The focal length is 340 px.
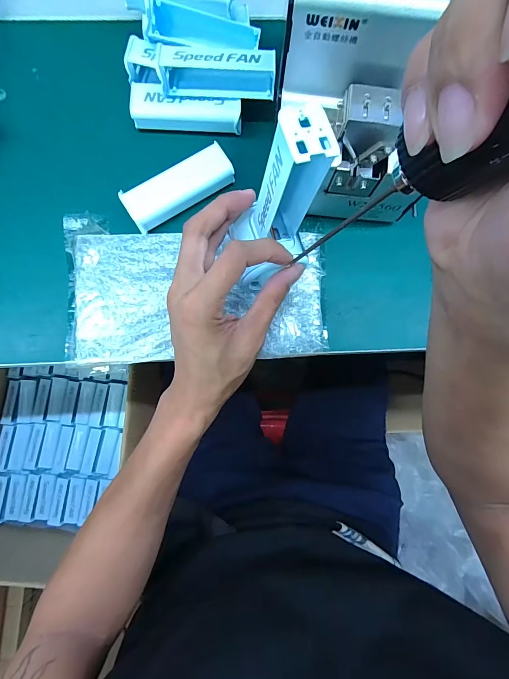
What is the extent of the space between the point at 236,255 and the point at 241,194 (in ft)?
0.202

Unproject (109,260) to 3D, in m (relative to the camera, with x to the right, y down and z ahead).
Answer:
(-0.134, -0.073, 0.312)

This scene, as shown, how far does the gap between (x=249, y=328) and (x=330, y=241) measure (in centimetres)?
13.6

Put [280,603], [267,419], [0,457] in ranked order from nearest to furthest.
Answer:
1. [280,603]
2. [267,419]
3. [0,457]

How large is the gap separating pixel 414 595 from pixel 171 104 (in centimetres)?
45.7

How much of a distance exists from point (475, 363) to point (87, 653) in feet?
1.151

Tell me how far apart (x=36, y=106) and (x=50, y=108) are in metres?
0.013

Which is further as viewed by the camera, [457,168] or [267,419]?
[267,419]

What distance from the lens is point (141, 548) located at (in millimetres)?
289

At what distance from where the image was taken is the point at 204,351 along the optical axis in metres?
0.238

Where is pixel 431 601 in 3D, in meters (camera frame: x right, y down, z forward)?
(0.128, 0.190, 0.246)

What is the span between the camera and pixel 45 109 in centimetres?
34.0

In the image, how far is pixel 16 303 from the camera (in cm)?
31.0

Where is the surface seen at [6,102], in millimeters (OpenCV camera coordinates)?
(-246, -235, 336)

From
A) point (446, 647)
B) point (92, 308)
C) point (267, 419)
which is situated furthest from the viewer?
point (267, 419)

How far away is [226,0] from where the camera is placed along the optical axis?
0.996 feet

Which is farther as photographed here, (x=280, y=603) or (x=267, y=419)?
(x=267, y=419)

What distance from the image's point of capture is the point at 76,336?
0.306 meters

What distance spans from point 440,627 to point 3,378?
2.994 ft

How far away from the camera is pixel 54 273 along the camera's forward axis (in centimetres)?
31.3

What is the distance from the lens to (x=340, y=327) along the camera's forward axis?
318mm

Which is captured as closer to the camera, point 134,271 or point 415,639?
point 415,639

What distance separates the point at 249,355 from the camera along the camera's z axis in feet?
0.828
